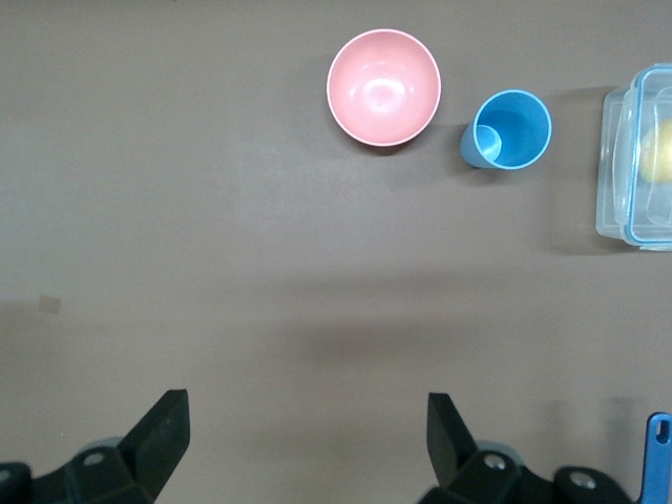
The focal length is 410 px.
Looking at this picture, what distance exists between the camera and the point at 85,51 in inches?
21.17

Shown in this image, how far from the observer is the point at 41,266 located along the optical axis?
56.8 cm

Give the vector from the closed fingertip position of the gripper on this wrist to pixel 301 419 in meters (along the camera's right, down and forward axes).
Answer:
(-0.042, 0.178, 0.416)

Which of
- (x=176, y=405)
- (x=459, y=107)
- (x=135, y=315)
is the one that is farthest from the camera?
(x=135, y=315)

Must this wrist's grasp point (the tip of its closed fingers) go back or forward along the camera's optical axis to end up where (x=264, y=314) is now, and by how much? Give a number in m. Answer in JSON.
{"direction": "forward", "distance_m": 0.402}

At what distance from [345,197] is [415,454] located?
37.9 centimetres

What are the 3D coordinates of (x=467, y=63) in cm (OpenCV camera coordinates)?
(16.9, -24.8, 52.7)

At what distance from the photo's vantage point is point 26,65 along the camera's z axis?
1.777ft

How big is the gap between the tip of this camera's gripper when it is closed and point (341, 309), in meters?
0.400

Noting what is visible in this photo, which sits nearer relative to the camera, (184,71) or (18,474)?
(18,474)

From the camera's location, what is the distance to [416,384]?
571 millimetres

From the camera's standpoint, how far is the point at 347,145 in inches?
21.32

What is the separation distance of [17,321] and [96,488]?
63.0 cm

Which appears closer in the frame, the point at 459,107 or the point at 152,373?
the point at 459,107

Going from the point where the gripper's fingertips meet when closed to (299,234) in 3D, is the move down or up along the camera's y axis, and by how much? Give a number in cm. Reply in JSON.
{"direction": "up", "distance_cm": 8.6}

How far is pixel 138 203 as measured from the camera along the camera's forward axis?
1.823 feet

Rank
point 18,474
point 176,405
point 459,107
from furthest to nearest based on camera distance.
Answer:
point 459,107 > point 176,405 > point 18,474

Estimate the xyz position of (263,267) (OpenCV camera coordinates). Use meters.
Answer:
(-0.104, 0.019, 0.560)

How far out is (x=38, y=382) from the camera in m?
0.584

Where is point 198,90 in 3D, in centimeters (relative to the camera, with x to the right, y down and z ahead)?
(-18.6, -21.7, 53.9)

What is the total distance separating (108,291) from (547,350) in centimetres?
62.0

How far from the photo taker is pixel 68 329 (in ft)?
1.888

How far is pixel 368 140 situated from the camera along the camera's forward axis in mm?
507

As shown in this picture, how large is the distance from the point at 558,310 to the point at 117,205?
0.625 meters

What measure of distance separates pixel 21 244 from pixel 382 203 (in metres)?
0.508

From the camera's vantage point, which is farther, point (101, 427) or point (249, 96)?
point (101, 427)

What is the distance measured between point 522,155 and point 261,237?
342 mm
